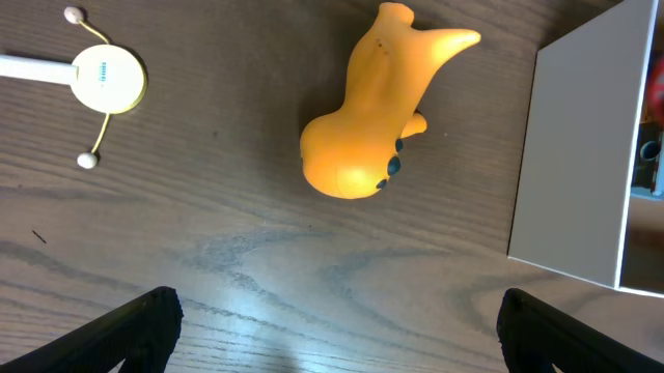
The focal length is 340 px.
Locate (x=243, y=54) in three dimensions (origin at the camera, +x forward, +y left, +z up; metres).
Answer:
(0.268, 0.073, 0.106)

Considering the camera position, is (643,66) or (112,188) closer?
(643,66)

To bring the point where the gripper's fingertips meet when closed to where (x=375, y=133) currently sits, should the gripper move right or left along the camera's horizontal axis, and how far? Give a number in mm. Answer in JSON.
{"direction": "right", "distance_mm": 27}

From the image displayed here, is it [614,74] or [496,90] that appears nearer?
[614,74]

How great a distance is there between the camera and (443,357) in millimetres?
283

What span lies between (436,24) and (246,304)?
281mm

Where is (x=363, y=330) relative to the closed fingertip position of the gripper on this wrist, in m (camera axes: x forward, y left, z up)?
(0.180, -0.025, -0.084)

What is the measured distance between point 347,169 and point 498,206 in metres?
0.16

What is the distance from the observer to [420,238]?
0.28 m

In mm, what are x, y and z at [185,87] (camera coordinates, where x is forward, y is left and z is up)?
(262, 117, 78)

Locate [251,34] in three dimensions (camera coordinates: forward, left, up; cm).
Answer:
(26.9, 6.7, 12.2)

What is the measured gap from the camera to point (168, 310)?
94mm

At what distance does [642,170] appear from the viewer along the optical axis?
0.939 feet

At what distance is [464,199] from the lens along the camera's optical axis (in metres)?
0.29

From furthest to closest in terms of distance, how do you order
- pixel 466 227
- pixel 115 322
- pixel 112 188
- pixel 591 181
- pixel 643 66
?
pixel 466 227 → pixel 112 188 → pixel 591 181 → pixel 643 66 → pixel 115 322

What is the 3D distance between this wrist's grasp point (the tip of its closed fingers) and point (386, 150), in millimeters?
137

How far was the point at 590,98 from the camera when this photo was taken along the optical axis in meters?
0.22

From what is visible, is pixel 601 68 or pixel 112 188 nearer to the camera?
pixel 601 68

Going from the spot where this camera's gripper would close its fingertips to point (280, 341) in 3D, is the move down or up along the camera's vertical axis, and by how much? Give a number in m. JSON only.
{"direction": "down", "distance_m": 0.090}

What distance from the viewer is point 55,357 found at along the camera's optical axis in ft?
0.20

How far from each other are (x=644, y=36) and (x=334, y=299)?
263 mm

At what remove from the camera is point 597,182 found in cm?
20.7

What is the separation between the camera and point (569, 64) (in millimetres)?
247

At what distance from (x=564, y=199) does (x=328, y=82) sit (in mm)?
195

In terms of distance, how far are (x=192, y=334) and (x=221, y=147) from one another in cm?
14.7

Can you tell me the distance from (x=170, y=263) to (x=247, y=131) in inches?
4.67

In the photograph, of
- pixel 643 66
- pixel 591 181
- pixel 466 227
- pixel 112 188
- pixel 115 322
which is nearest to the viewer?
pixel 115 322
